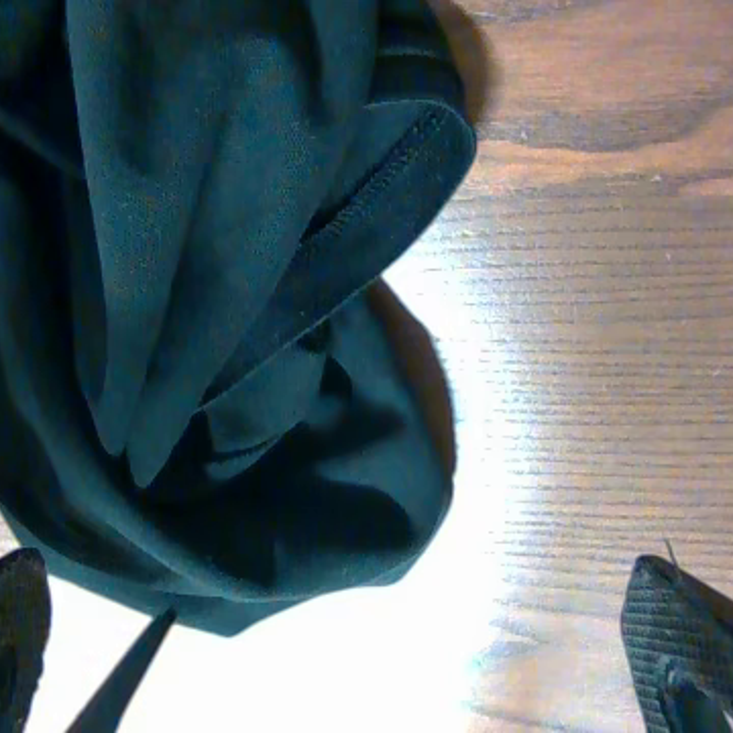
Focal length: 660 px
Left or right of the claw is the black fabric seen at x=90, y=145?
Left

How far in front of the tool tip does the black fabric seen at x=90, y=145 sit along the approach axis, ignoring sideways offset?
3.2in

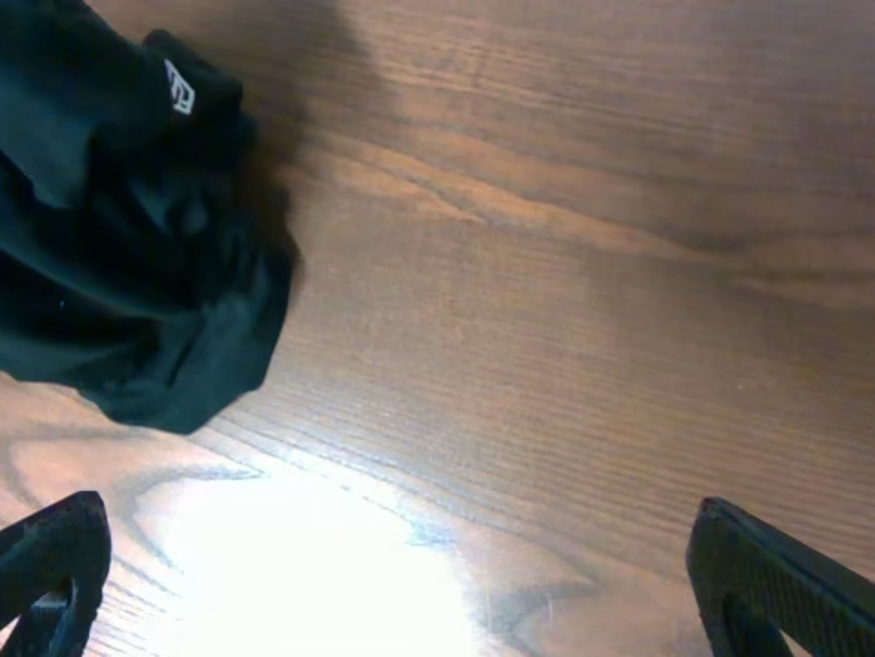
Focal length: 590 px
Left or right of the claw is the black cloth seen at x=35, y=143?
Left

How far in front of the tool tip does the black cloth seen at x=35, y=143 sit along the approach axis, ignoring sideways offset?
5.5in

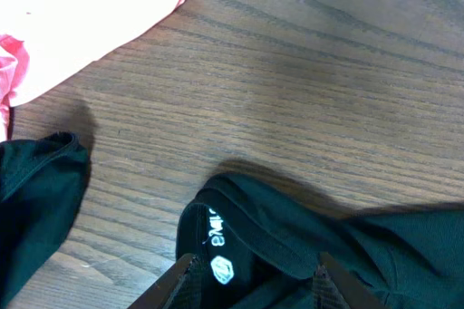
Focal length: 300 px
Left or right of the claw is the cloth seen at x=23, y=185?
Left

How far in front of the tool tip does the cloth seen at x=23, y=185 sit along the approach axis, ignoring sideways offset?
3.5in

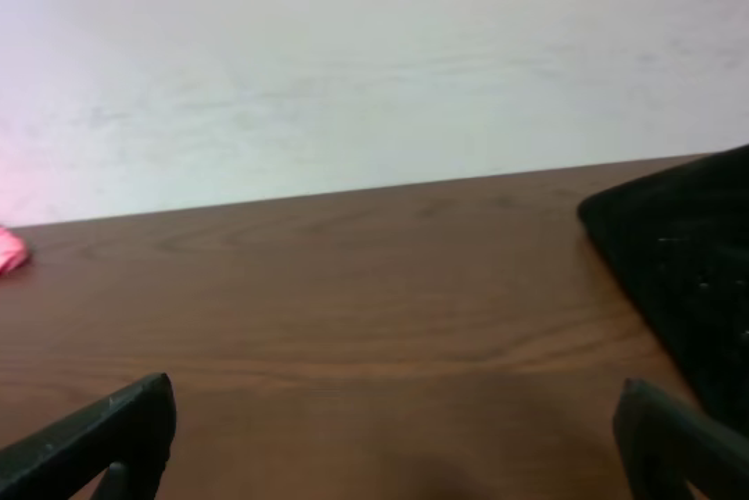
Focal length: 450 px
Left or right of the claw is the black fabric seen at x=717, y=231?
Right

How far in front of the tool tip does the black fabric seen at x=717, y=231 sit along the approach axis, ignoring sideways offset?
9.2in

